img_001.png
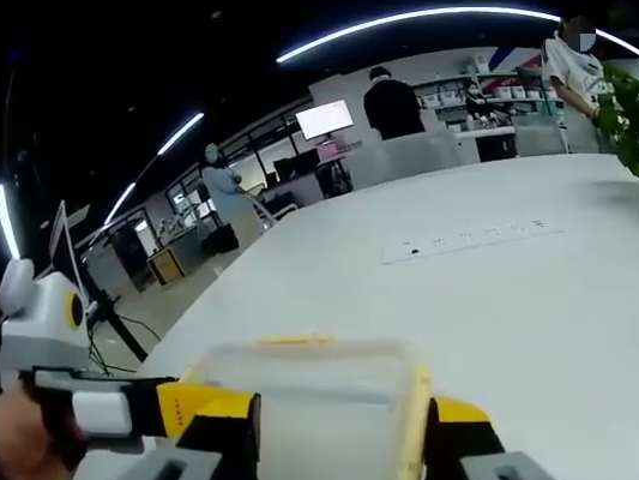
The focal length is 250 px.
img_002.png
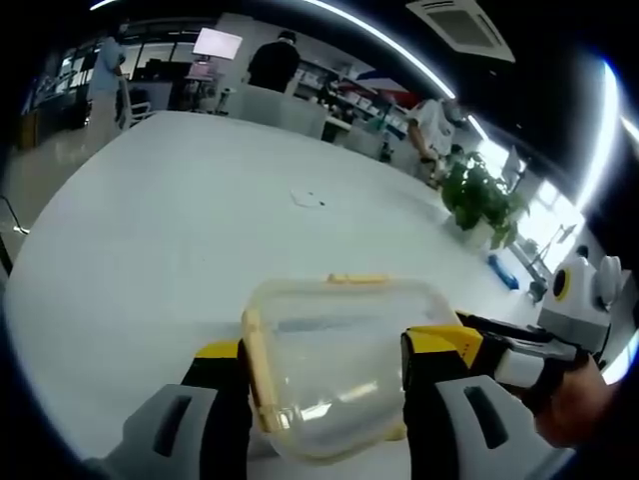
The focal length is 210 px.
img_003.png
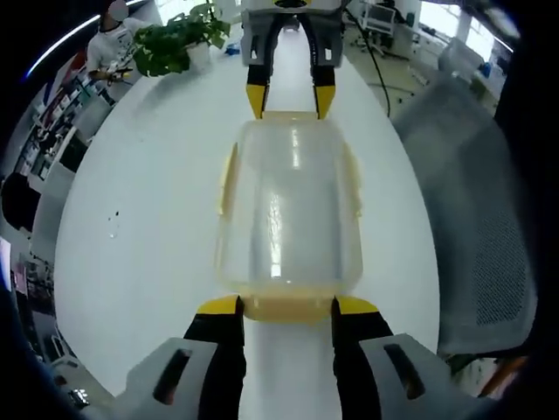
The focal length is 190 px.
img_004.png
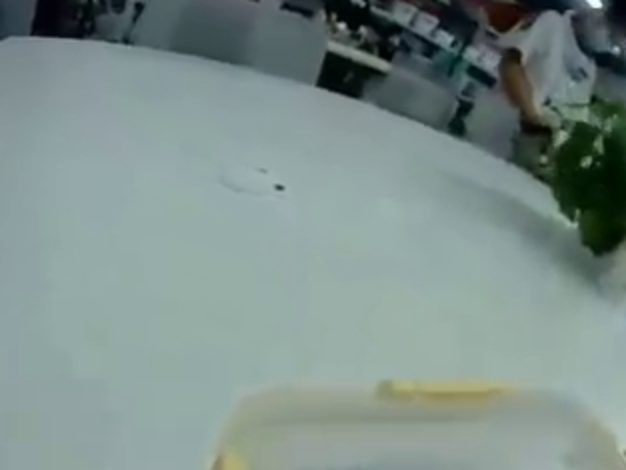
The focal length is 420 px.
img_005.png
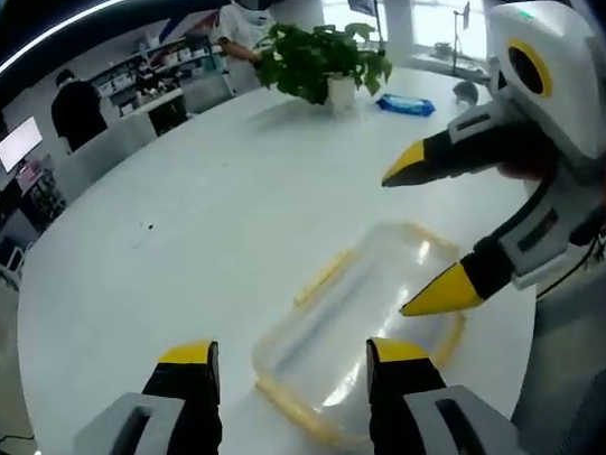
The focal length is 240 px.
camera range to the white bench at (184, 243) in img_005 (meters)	0.33
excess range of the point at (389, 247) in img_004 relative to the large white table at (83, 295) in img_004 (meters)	0.18
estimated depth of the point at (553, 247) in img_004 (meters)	0.64
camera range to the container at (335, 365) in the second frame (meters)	0.15
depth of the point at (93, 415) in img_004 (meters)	0.16
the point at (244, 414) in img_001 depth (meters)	0.07
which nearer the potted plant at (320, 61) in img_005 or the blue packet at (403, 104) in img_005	potted plant
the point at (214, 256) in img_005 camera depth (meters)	0.31
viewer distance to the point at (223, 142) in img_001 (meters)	5.24
